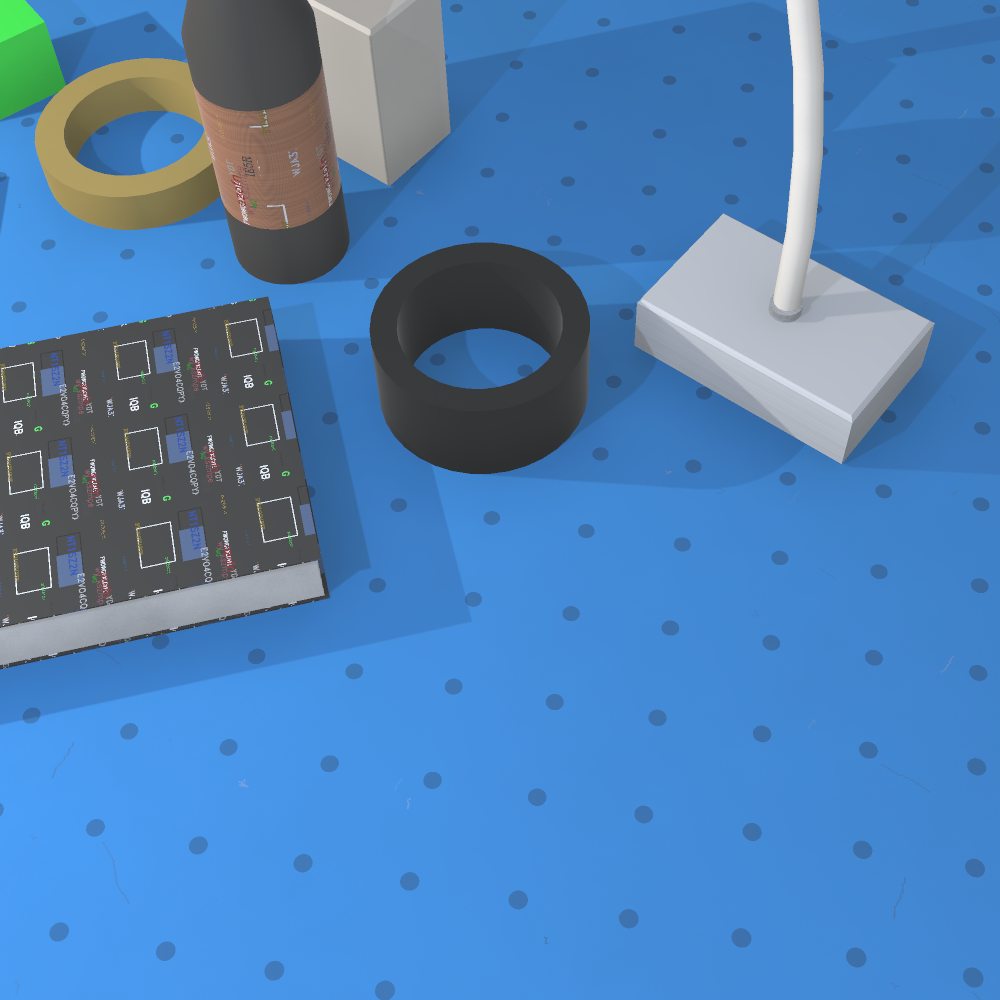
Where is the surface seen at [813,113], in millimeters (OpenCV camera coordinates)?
(133, -164, 656)

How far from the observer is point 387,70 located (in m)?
0.769

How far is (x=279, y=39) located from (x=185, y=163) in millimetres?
153

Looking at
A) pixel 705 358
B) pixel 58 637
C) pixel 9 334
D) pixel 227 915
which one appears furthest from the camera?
pixel 9 334

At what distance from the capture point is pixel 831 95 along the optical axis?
857mm

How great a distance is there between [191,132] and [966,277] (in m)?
0.422

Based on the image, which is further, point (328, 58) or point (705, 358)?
point (328, 58)

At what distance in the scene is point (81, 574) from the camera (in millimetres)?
657

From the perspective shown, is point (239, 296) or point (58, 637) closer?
point (58, 637)

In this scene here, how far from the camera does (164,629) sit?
2.224 feet

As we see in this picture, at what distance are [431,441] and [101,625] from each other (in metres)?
0.167

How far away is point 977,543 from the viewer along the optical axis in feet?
2.268

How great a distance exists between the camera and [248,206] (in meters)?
0.748

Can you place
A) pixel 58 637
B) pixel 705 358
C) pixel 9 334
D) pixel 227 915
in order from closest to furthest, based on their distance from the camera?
pixel 227 915
pixel 58 637
pixel 705 358
pixel 9 334

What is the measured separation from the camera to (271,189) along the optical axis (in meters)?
0.735

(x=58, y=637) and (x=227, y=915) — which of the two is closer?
(x=227, y=915)

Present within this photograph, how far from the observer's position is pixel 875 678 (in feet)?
2.150

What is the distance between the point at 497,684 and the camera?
2.163ft

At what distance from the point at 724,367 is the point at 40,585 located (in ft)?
1.055

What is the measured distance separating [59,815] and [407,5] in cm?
41.2

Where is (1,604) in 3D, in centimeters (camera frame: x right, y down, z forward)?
(-20.9, 4.4, 65.0)

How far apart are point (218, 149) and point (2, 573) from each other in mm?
221

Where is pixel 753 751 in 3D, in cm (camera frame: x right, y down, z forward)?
(10.4, 10.3, 63.8)
